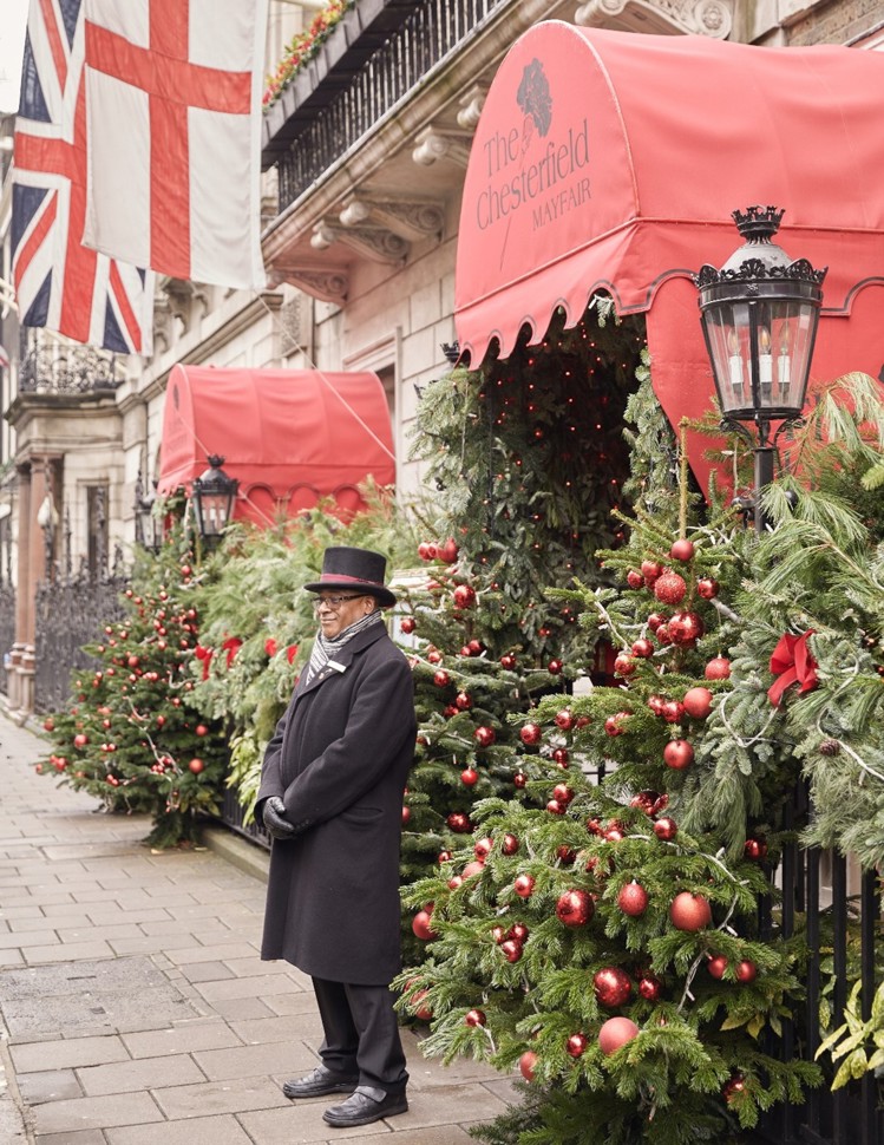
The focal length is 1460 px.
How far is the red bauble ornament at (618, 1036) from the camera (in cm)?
363.3
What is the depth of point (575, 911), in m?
3.83
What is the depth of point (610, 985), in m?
3.76
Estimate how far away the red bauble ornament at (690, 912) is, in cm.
372.9
